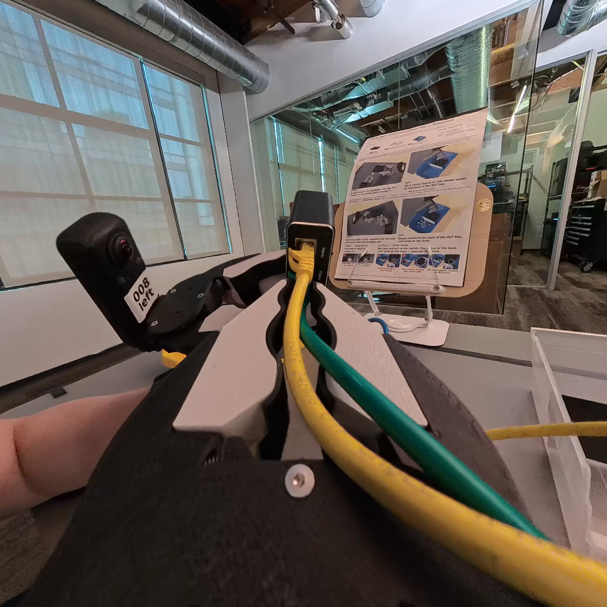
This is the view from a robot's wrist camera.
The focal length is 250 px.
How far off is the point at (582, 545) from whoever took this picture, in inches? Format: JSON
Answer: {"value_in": 7.6}
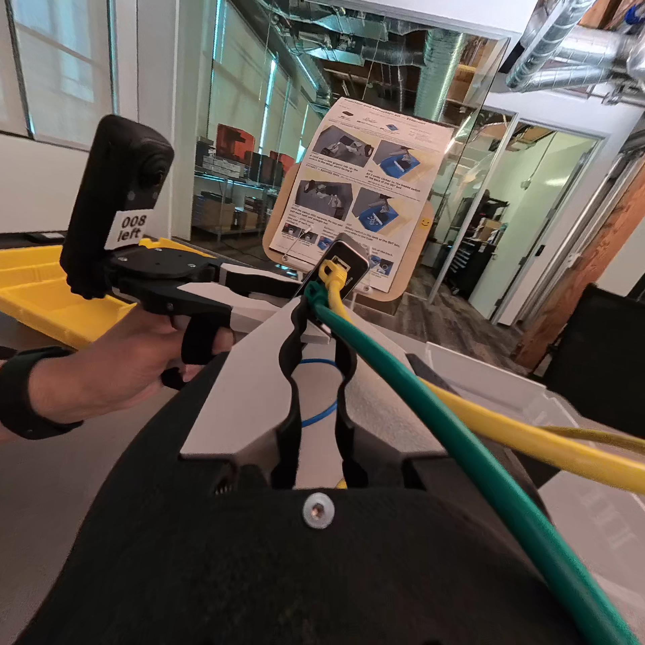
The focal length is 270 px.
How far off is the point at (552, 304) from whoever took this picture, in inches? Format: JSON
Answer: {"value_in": 100.7}
